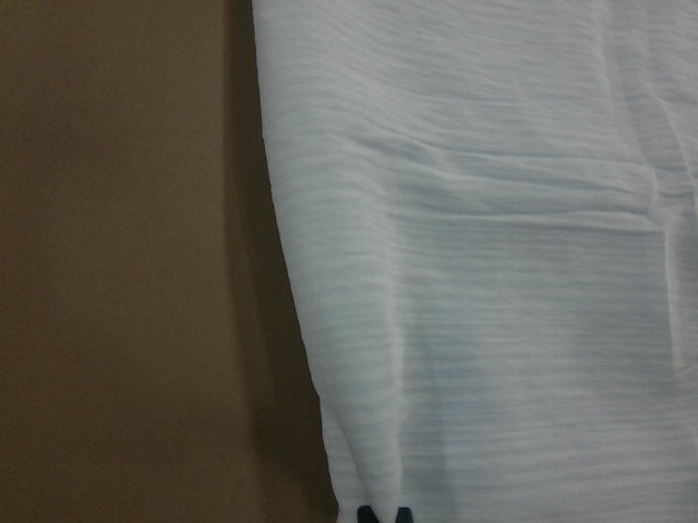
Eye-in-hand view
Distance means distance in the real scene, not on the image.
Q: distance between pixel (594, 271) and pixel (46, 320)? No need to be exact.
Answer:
21 cm.
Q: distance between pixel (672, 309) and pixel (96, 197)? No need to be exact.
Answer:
24 cm.
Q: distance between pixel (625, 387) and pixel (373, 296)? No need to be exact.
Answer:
12 cm.
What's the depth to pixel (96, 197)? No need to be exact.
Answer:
18 cm.
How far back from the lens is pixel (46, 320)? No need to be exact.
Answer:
17 cm.
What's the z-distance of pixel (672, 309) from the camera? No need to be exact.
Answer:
22 cm.
